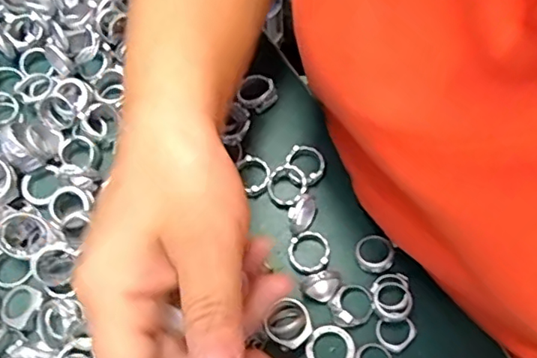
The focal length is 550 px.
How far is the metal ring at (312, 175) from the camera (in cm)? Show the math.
Opposite edges: (292, 147), (322, 176)
Actual size ≈ 2.5 cm
Apparent size = sqrt((322 - 292)^2 + (176 - 147)^2) = 42 px
Depth = focal length * actual size / apparent size = 550 * 2.5 / 42 = 32.7 cm
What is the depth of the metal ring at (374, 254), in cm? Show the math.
Opposite edges: (354, 254), (395, 254)
Actual size ≈ 2.3 cm
Apparent size = 395 - 354 = 41 px
Depth = focal length * actual size / apparent size = 550 * 2.3 / 41 = 30.9 cm
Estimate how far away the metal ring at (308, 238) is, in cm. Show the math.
Opposite edges: (307, 230), (307, 275)
Actual size ≈ 2.5 cm
Apparent size = 275 - 230 = 45 px
Depth = focal length * actual size / apparent size = 550 * 2.5 / 45 = 30.6 cm
